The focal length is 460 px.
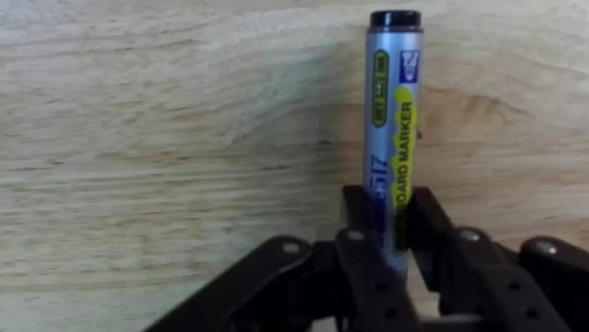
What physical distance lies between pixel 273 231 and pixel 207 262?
3.2cm

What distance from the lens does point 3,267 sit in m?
0.20

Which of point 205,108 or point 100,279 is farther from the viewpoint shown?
point 100,279

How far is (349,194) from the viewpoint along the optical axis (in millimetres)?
159

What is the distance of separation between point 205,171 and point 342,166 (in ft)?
0.18

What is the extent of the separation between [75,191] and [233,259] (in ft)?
0.23

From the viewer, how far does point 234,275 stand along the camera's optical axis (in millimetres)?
109

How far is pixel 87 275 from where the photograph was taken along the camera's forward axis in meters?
0.20

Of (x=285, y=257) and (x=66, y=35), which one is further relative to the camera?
(x=66, y=35)

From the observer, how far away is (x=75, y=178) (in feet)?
0.62

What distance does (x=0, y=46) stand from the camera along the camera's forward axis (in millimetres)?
174

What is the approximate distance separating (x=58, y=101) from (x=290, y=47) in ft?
0.30

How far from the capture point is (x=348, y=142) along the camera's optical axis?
179 millimetres

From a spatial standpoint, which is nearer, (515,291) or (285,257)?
(515,291)

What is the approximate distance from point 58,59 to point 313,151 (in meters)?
0.10

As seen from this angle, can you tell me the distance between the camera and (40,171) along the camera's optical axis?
18.8cm

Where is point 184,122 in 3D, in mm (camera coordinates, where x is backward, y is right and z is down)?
(-180, -43, -17)

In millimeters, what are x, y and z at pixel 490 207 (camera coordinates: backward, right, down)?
(-184, 80, 17)

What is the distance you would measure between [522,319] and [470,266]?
0.076 ft

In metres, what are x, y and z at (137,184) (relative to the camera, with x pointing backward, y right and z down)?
(-0.188, -0.064, 0.007)

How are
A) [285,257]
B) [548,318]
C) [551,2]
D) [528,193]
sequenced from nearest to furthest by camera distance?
[548,318]
[285,257]
[551,2]
[528,193]

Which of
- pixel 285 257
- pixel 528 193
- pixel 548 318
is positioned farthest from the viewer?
pixel 528 193

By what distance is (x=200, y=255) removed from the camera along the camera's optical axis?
7.69 inches
